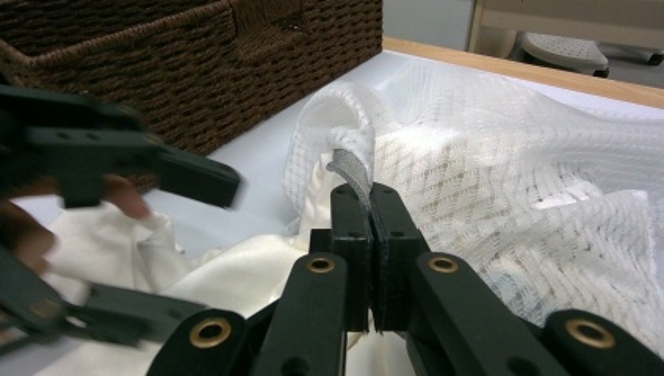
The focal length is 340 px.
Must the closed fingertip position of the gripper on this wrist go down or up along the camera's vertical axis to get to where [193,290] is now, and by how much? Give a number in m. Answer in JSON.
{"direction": "down", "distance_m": 0.045}

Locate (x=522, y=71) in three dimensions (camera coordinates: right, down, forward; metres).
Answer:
(0.235, -0.143, 0.416)

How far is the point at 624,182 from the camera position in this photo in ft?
0.726

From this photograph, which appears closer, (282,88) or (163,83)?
(163,83)

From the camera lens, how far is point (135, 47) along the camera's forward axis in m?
0.241

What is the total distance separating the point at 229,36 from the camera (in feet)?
0.950

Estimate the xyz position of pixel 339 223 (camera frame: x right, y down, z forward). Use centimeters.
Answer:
(0.2, 0.9, 8.5)

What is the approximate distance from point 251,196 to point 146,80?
117 millimetres

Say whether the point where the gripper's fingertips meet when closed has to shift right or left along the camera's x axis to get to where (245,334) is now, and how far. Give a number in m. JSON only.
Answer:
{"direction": "left", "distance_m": 0.023}

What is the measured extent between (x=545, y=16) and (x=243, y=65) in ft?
4.295

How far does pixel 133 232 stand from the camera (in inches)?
7.48

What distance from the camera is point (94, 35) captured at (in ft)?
1.404

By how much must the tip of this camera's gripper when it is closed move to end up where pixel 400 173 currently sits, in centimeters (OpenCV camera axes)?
(3.2, -1.5, 8.8)

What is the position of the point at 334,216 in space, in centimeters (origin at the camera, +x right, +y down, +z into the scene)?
(0.1, 0.8, 8.8)

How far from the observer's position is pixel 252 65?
0.320m

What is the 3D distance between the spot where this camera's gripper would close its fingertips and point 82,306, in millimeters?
99

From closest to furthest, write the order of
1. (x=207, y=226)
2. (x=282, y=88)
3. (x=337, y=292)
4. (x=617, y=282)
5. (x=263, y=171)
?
(x=337, y=292) < (x=617, y=282) < (x=207, y=226) < (x=263, y=171) < (x=282, y=88)

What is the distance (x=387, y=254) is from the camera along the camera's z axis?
0.076 metres

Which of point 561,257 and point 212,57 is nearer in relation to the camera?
point 561,257

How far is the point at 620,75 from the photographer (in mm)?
1497

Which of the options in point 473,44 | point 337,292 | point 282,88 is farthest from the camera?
point 473,44

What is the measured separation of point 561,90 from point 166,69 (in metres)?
0.382

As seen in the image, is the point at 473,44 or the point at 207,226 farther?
the point at 473,44

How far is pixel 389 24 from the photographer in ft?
4.997

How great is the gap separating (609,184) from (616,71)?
1.793m

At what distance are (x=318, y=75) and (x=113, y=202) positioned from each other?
27.5 cm
